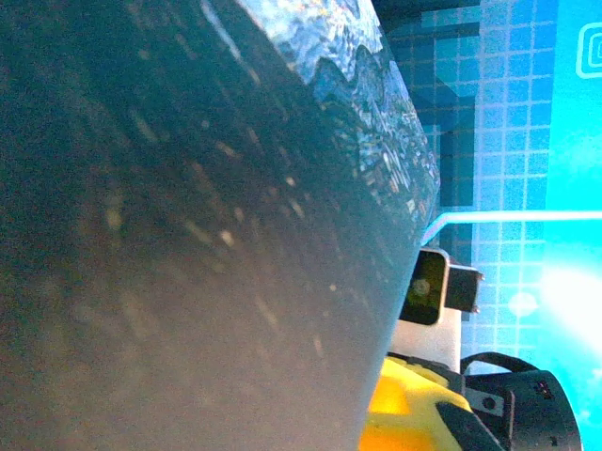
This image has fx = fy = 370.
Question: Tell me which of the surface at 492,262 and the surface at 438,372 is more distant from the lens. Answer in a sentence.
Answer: Checking the surface at 492,262 against the surface at 438,372, the farther from the camera turns out to be the surface at 492,262.

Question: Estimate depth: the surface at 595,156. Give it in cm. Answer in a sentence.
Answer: Relative to the camera, the surface at 595,156 sits at a depth of 55.6 cm.

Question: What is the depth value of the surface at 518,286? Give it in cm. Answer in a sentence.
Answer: From the look of it, the surface at 518,286 is 61.0 cm from the camera.

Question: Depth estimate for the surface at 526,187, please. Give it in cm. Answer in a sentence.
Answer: Relative to the camera, the surface at 526,187 sits at a depth of 58.1 cm.

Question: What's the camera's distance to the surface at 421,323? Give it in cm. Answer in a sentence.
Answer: In camera coordinates, the surface at 421,323 has a depth of 20.0 cm.

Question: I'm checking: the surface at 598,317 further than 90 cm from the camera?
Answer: No

